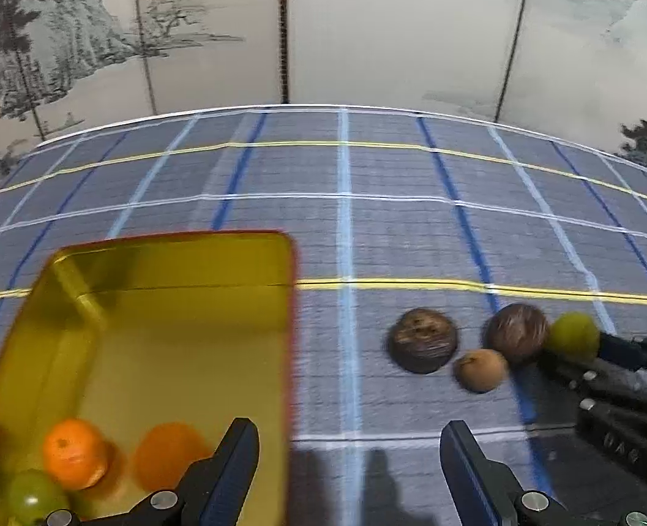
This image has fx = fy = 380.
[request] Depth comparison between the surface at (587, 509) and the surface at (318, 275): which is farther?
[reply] surface at (318, 275)
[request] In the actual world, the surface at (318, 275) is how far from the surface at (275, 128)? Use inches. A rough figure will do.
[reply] 10
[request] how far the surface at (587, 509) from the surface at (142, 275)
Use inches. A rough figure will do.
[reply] 12
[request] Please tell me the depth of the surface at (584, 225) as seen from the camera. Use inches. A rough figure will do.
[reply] 13
